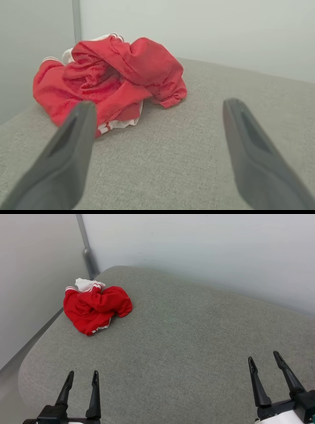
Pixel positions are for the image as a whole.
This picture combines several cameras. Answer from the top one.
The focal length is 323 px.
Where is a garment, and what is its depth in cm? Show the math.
Location: (113, 79)
Opposite edges: (39, 104), (178, 61)
Size in pixels = sqrt((178 - 39)^2 + (104 - 61)^2) = 145 px
Actual size: about 17.8 cm
Depth = focal length * actual size / size in pixels = 323 * 17.8 / 145 = 39.7 cm
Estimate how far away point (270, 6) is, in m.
0.712
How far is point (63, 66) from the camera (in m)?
0.405
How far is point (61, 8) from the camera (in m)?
0.831
